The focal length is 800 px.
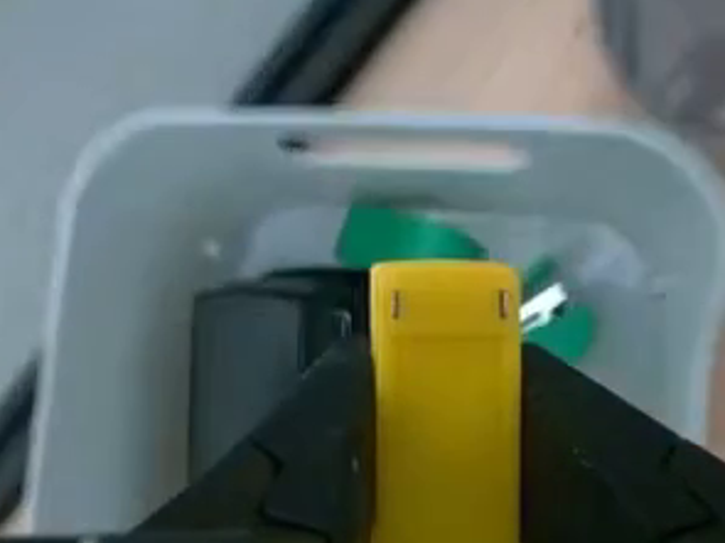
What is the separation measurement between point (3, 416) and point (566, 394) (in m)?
0.219

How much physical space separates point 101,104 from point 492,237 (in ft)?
3.672

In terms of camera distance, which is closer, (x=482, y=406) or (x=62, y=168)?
(x=482, y=406)

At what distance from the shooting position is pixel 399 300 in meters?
0.091

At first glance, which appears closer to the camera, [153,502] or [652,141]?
[652,141]

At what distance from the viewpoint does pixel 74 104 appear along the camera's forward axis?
1.240 m

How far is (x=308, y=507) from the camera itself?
0.064m

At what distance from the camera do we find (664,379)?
0.681 feet

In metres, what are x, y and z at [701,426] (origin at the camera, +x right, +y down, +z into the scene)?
(0.069, 0.031, 0.163)

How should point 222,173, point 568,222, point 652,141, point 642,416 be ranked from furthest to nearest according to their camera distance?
point 568,222 > point 222,173 > point 652,141 > point 642,416

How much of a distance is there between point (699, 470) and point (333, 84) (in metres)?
0.186

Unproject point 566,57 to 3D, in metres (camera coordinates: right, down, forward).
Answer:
(0.059, -0.062, 0.227)

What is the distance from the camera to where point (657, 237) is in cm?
19.3

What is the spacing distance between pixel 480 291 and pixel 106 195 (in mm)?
119

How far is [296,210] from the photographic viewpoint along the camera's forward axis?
0.809ft

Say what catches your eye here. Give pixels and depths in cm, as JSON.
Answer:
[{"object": "green stapler", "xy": [401, 237], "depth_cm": 22.0}, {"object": "pale grey bin", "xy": [119, 244], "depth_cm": 19.3}, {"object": "yellow stapler", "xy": [443, 389], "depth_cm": 9.0}]

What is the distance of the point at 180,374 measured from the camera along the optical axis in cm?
22.6

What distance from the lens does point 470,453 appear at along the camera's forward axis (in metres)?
0.089
